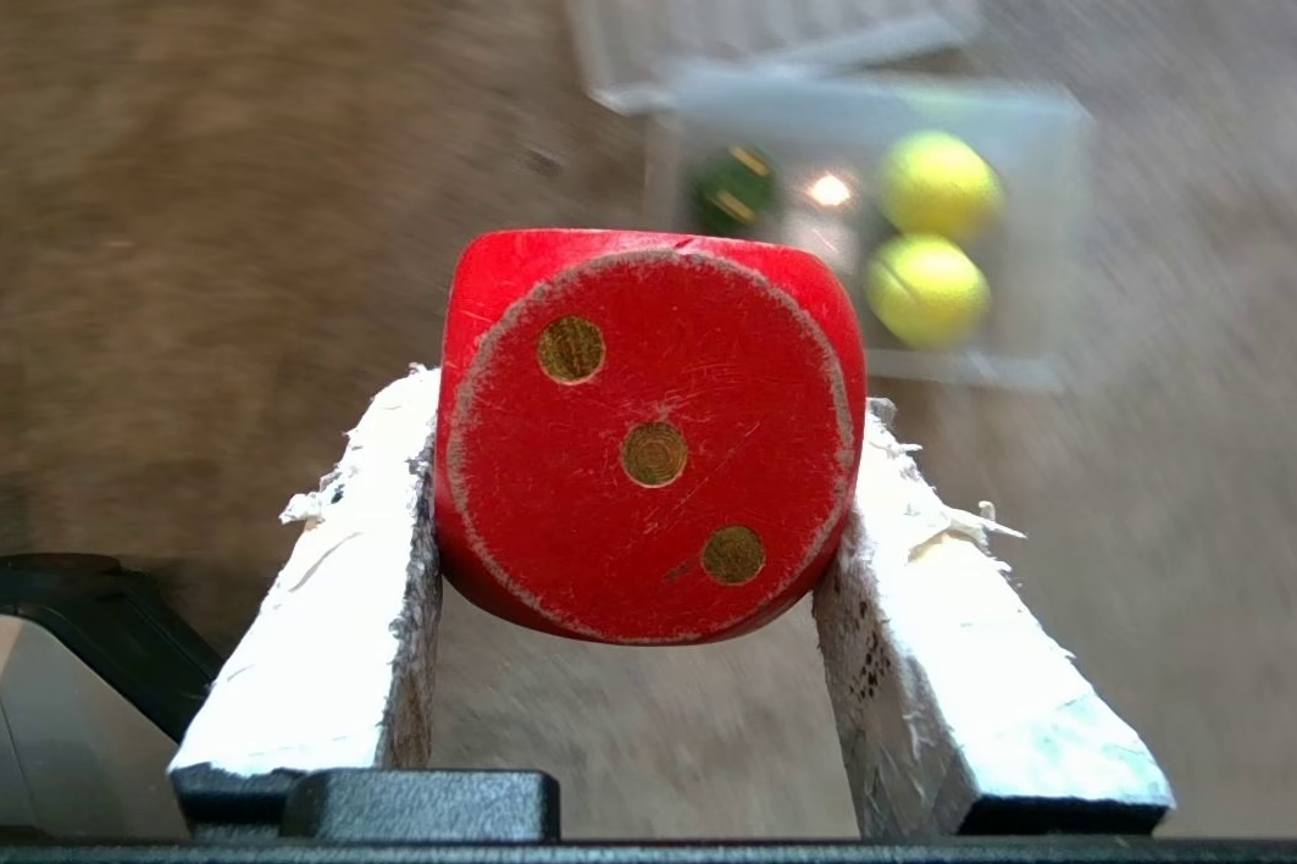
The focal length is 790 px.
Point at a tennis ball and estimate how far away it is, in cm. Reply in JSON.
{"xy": [926, 291], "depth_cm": 51.3}
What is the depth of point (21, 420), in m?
0.57
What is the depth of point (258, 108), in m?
0.56
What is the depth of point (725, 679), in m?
0.57
